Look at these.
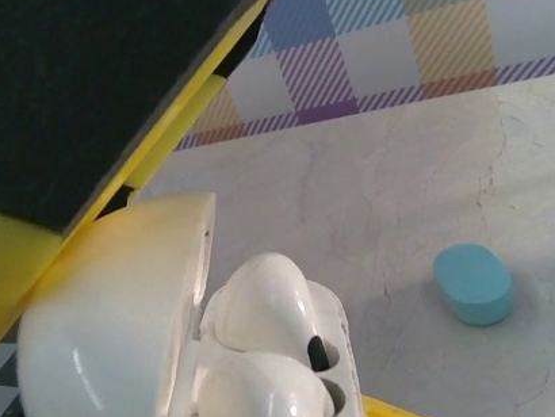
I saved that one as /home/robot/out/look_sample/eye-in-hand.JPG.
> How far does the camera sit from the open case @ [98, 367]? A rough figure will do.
roughly 0.05 metres
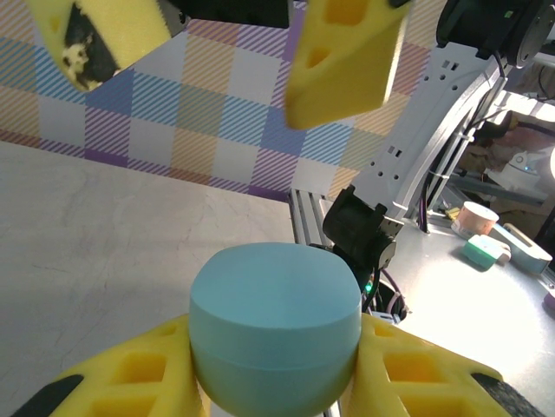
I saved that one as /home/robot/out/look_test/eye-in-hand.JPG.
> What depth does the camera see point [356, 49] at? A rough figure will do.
roughly 0.08 metres
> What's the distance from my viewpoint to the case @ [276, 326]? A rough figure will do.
roughly 0.06 metres
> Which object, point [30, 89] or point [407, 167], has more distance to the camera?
point [30, 89]
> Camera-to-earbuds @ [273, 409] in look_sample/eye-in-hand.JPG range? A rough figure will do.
roughly 0.06 metres
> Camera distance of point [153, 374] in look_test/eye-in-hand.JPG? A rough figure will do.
roughly 0.07 metres
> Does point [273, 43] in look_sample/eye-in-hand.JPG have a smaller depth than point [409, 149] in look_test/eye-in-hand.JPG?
no
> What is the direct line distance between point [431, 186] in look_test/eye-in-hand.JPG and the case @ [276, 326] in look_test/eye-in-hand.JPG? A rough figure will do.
roughly 0.74 metres
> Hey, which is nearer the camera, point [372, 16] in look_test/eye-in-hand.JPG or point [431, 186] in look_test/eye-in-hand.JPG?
point [372, 16] in look_test/eye-in-hand.JPG
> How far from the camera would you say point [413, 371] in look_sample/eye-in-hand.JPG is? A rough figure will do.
roughly 0.32 metres
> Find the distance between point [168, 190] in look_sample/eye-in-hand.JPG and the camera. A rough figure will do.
roughly 0.67 metres
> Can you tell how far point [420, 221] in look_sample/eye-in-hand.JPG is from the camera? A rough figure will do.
roughly 0.44 metres
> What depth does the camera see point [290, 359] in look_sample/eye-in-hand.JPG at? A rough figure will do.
roughly 0.06 metres
